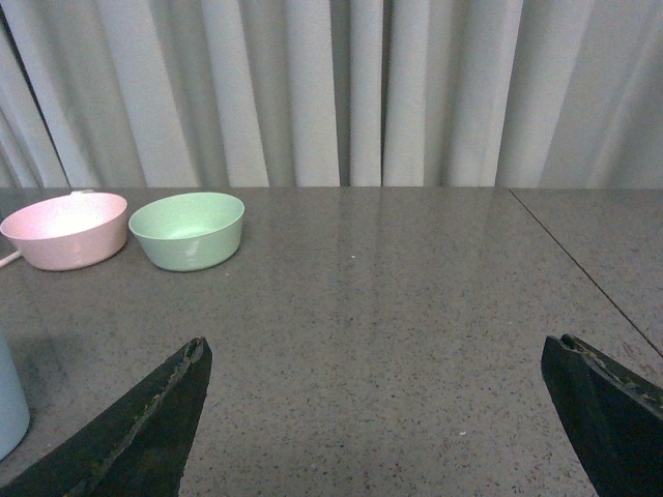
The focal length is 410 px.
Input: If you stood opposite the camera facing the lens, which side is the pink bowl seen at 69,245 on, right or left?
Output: right
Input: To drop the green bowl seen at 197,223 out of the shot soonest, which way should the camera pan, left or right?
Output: right
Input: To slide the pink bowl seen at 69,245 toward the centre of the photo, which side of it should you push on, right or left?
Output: left
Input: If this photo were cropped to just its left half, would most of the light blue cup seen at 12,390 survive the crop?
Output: yes
